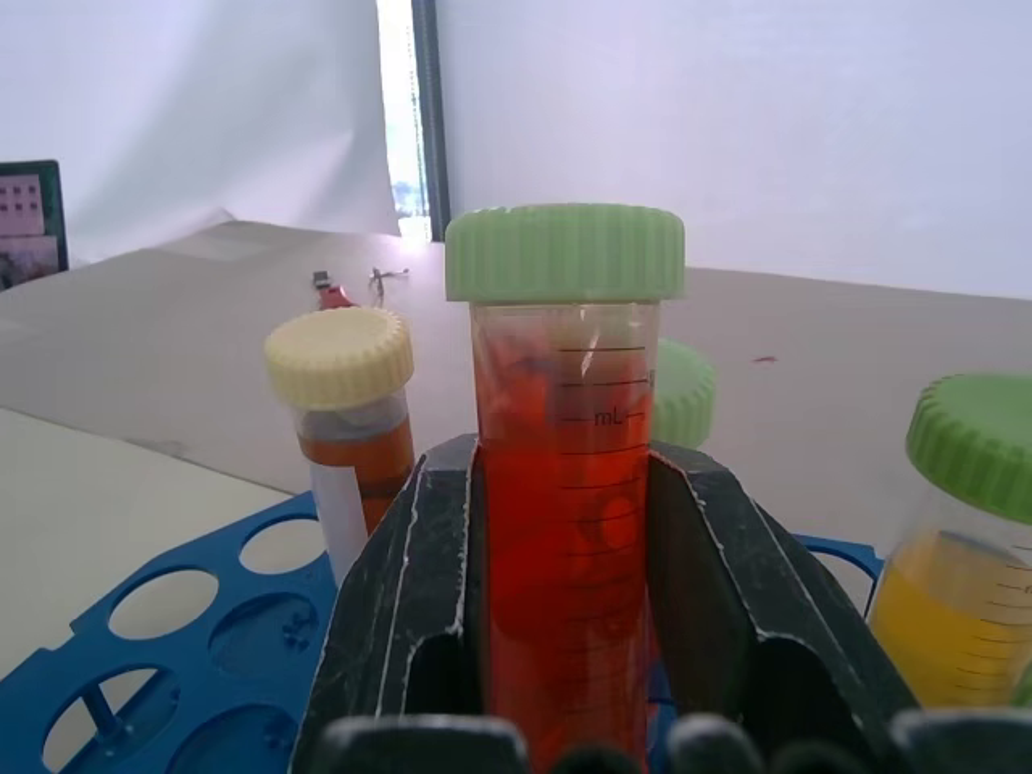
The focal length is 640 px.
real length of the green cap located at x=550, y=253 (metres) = 0.03
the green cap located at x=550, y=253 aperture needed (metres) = 0.01
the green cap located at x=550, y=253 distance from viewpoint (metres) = 0.08
